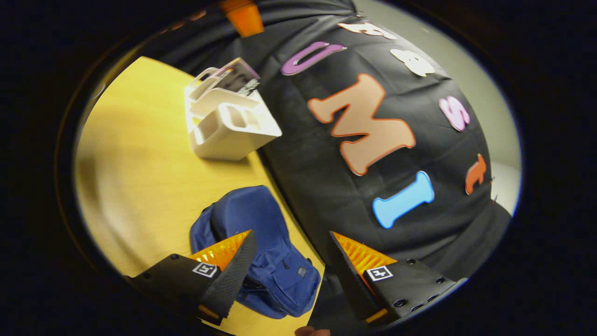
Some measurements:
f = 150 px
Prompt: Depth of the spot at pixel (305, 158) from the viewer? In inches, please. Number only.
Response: 23.7

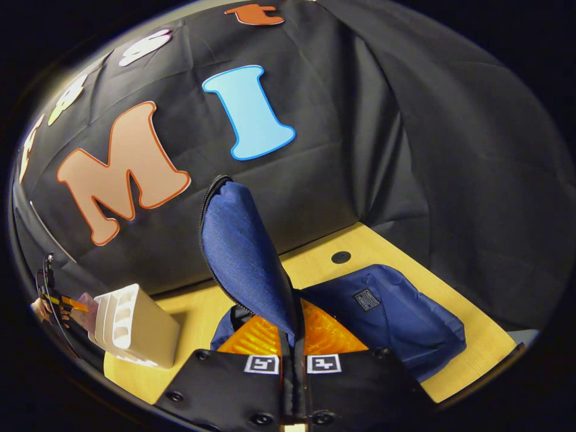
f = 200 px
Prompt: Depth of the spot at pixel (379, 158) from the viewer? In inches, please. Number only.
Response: 19.3

